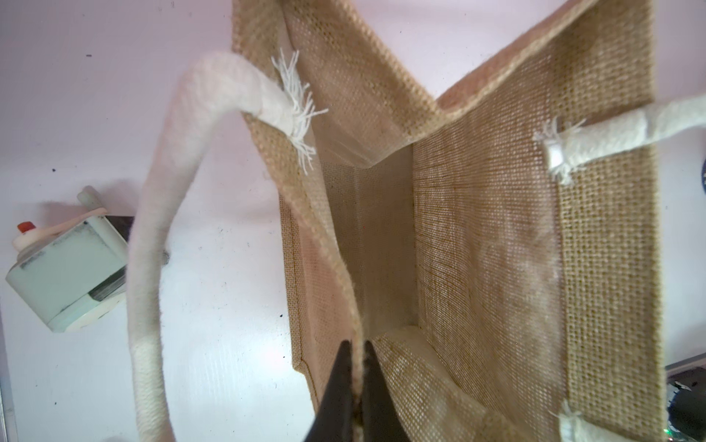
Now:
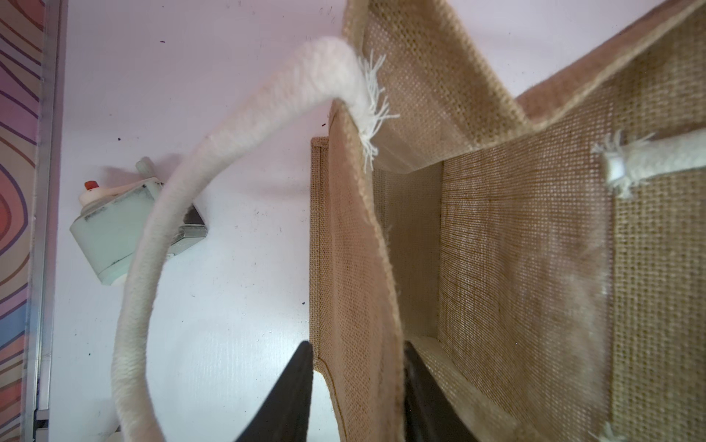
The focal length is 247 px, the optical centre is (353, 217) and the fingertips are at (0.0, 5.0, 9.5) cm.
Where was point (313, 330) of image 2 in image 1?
[294, 333]
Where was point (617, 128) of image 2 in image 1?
[554, 114]
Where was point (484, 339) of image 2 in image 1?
[459, 324]
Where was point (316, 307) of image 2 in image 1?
[294, 309]
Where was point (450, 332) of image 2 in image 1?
[429, 319]
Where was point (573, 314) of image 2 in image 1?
[530, 299]
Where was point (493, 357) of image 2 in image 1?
[468, 341]
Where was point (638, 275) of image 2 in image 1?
[584, 258]
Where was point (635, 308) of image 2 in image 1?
[583, 290]
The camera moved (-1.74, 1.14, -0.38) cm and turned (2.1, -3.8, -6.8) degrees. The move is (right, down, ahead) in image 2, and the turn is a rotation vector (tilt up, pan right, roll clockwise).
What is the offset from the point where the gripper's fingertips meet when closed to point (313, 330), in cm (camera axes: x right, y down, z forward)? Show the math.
Match in image 1: (294, 333)
Lens distortion: small, but non-square pixels can throw off triangulation
Depth ≈ 27.9 cm
Right of the camera ≈ -4.5 cm
Down from the camera ≈ 12.0 cm
From the fingertips = (right, down, depth) - fingertips = (-4.5, 12.0, 27.9) - (0.0, 5.0, 9.5) = (-4.5, 7.0, 18.4) cm
Between the fingers? no
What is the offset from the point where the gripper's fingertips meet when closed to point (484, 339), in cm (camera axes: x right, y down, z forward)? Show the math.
Match in image 1: (459, 324)
Lens distortion: small
Corrected for the turn = (459, 324) rotated by (-2.1, 3.8, 6.8) degrees = (466, 352)
Disparity in x = 466 - 484 = -18 px
Pixels from centre = 466 - 353 = 113 px
Depth = (focal length × move right - pixels from centre × move ahead) / disparity = (247 × (-1.74) - 113 × (-0.38)) / (-18) = (-429.78 - (-42.94)) / (-18) = -386.84 / (-18) = 21.5 cm
Right of the camera ≈ 11.4 cm
Down from the camera ≈ 10.0 cm
From the fingertips = (right, down, depth) - fingertips = (11.4, 10.0, 21.5) - (0.0, 5.0, 9.5) = (11.4, 5.0, 12.0) cm
Between the fingers? no
